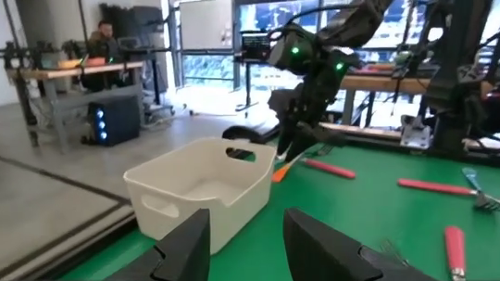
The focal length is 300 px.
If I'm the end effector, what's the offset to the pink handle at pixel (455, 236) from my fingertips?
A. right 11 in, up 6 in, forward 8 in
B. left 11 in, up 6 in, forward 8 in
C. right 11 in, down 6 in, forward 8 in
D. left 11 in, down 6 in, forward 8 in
C
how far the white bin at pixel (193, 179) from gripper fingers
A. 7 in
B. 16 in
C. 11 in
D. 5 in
B
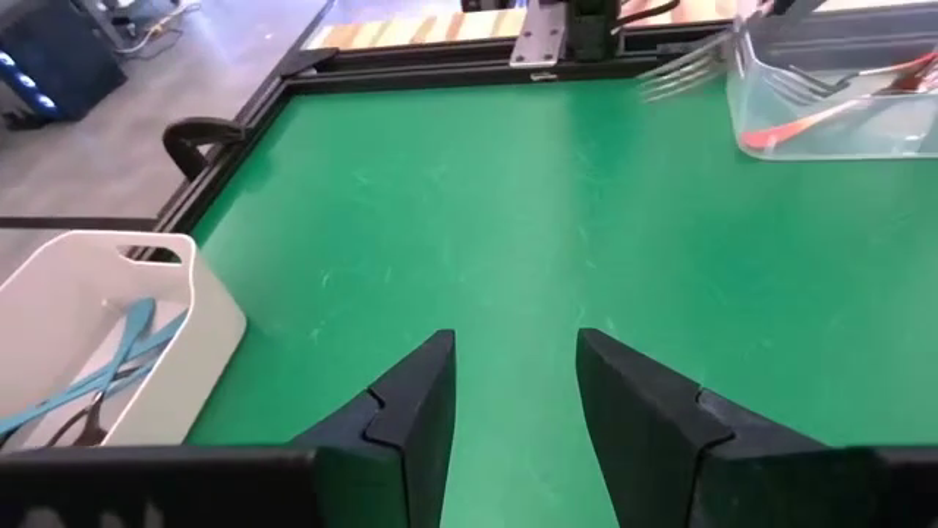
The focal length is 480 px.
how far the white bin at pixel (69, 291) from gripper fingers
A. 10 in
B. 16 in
B
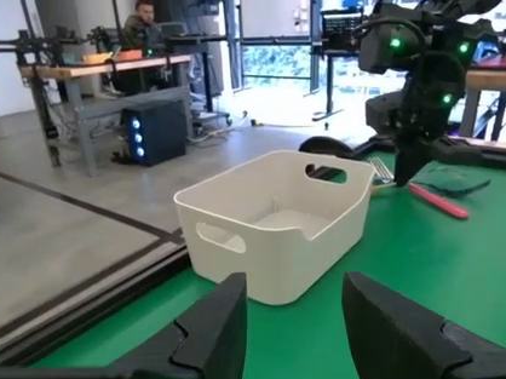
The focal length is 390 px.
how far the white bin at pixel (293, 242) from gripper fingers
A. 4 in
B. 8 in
B
